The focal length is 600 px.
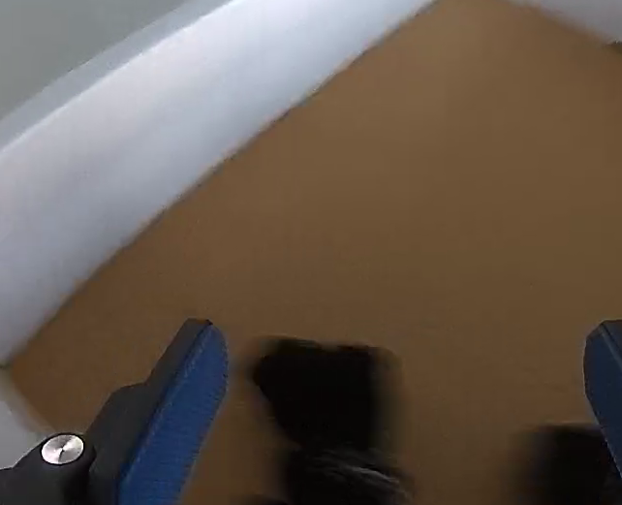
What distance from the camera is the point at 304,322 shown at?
0.270 meters

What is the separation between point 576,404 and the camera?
24.5cm

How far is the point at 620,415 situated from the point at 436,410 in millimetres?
165

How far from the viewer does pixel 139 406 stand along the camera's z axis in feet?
0.297

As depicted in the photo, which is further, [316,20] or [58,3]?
[58,3]

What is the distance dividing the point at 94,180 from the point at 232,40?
9.5 centimetres

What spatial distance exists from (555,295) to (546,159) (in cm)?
9.8

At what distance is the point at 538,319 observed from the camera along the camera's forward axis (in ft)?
0.895

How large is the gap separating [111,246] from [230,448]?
11.5 centimetres

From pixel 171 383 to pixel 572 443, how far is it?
0.197 meters

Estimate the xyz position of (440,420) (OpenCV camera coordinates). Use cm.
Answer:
(5.3, 7.2, 24.3)

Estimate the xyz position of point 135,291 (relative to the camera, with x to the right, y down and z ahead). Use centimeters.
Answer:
(-8.4, 2.0, 27.7)

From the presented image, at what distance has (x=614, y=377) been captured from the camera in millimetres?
91

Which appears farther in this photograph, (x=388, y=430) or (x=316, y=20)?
(x=316, y=20)

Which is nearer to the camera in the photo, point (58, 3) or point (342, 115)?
point (342, 115)

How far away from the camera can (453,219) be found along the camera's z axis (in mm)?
308

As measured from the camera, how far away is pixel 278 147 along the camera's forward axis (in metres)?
0.335

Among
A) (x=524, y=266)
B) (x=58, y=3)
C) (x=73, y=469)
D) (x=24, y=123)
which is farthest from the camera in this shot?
(x=58, y=3)

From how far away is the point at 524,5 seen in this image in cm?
44.0

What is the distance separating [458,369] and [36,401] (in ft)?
0.620

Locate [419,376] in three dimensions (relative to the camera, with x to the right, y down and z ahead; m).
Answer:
(0.046, 0.055, 0.255)

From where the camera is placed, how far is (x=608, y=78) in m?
0.389

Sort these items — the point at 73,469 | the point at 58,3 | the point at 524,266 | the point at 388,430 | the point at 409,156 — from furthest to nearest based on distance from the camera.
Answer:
1. the point at 58,3
2. the point at 409,156
3. the point at 524,266
4. the point at 388,430
5. the point at 73,469
